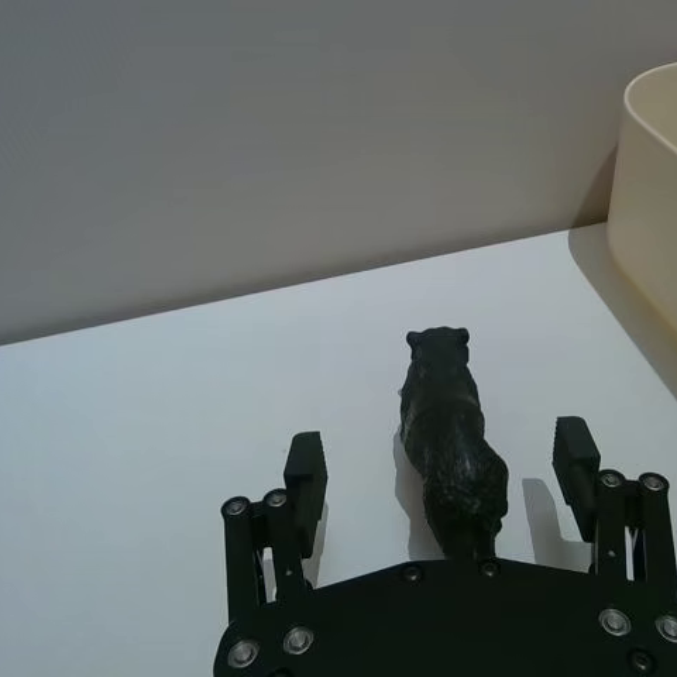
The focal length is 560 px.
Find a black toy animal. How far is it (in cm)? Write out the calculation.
Location: (447, 439)
Opposite edges: (408, 458), (484, 435)
Size in the image = √((484 − 408)² + (458 − 435)²) = 79 px
Actual size ≈ 2.4 cm
Distance from the camera = focal length × actual size / size in the image = 560 × 2.4 / 79 = 17.0 cm
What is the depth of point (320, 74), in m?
0.21
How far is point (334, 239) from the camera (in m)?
0.28
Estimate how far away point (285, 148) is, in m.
0.23
